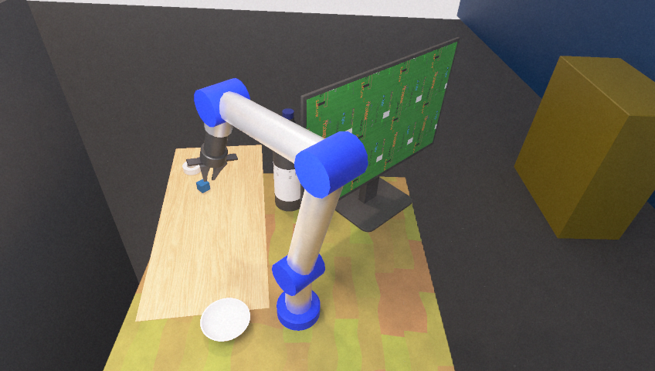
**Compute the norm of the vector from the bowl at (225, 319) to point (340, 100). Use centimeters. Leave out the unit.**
55.4

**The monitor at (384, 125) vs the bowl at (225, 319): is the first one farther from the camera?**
yes

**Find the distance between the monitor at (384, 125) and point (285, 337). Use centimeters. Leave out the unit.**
57.8

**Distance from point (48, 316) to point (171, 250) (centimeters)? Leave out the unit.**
41.2

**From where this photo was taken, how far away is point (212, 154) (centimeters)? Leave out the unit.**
89.6

